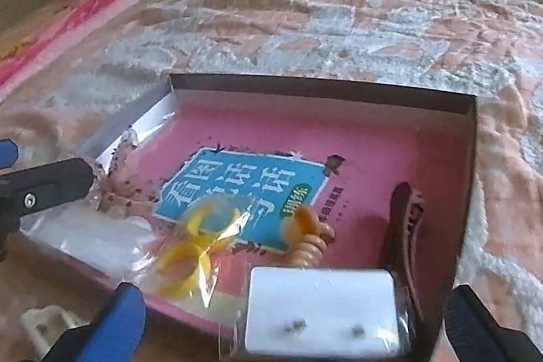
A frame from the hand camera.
Query: Could you tell me how long the earring card is in the real world?
Options: 0.093 m | 0.134 m | 0.065 m
Result: 0.065 m
